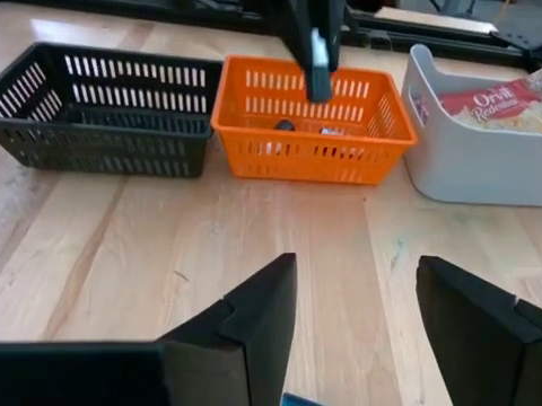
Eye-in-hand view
Prompt: If I'm the end effector, what's the offset to the popcorn bag located at (510, 104) from my fingertips?
[A] left 16.6 centimeters, down 2.5 centimeters, forward 25.3 centimeters
[B] right 16.6 centimeters, down 2.5 centimeters, forward 25.3 centimeters
[C] left 16.6 centimeters, up 2.5 centimeters, forward 25.3 centimeters
[D] right 16.6 centimeters, up 2.5 centimeters, forward 25.3 centimeters
Response: D

Prompt: If I'm the end effector, what's the offset to the black basket located at (92, 107) from my fingertips?
[A] right 21.5 centimeters, up 2.4 centimeters, forward 23.7 centimeters
[B] right 21.5 centimeters, down 2.4 centimeters, forward 23.7 centimeters
[C] left 21.5 centimeters, down 2.4 centimeters, forward 23.7 centimeters
[D] left 21.5 centimeters, up 2.4 centimeters, forward 23.7 centimeters
Response: D

